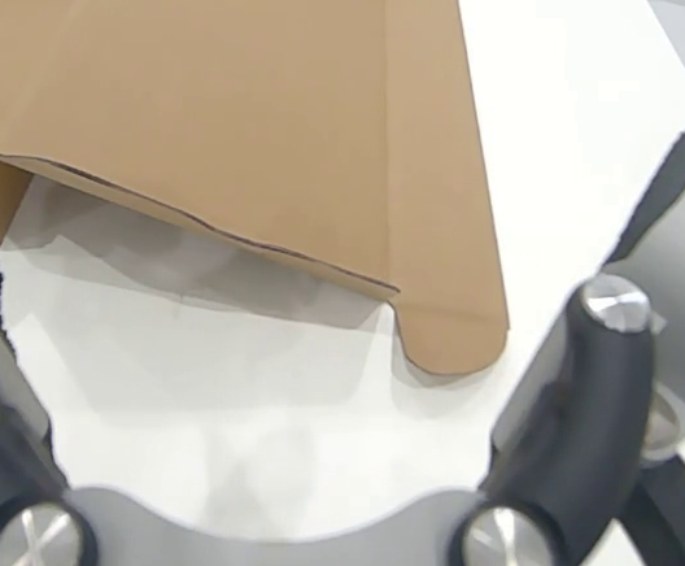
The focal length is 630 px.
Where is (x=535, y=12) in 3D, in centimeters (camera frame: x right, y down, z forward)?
(17.0, -23.1, 51.7)

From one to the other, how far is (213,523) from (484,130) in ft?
0.958

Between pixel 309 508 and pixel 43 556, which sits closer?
pixel 43 556

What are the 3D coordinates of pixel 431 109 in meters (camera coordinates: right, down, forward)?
(0.062, -0.116, 0.416)

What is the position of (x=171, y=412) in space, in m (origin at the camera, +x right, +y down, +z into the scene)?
(-0.074, 0.056, 0.285)

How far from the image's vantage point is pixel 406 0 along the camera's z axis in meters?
0.479

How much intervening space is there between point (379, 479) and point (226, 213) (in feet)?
0.436

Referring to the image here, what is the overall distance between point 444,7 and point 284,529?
40.1 centimetres

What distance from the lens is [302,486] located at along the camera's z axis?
28.3cm

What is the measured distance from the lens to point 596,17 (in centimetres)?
53.2

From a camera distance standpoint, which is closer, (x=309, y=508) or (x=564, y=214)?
(x=309, y=508)

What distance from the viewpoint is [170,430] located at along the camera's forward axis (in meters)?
0.281

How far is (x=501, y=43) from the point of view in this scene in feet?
1.581

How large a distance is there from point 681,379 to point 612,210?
361 mm

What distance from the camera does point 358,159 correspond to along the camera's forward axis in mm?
361

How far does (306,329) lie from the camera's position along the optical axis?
1.048ft

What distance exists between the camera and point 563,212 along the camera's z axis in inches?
15.73

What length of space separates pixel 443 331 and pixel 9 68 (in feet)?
0.991

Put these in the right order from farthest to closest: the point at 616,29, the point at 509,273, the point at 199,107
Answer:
the point at 616,29 > the point at 509,273 > the point at 199,107

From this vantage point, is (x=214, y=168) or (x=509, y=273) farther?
(x=509, y=273)

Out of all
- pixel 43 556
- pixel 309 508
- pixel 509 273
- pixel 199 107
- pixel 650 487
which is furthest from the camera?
pixel 509 273

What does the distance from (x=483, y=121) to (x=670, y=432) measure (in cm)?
37.7

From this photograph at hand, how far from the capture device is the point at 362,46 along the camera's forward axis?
1.385 ft
